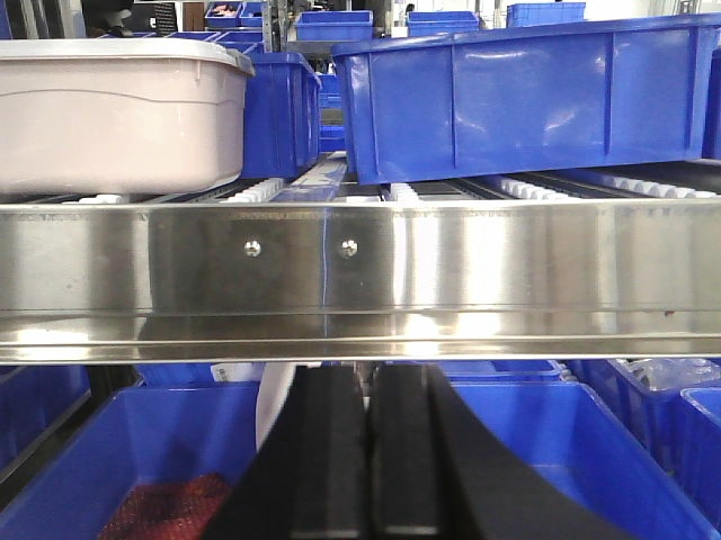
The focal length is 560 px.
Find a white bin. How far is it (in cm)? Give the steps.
Location: (114, 118)
Edges: (126, 39), (126, 194)
Span in pixels = 194 - 39 = 155 px
Real span ≈ 15.6 cm
Depth = focal length × real span / span in pixels = 560 × 15.6 / 155 = 56.4 cm
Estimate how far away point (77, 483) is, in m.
0.73
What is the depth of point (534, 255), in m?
0.33
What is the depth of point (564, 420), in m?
0.94
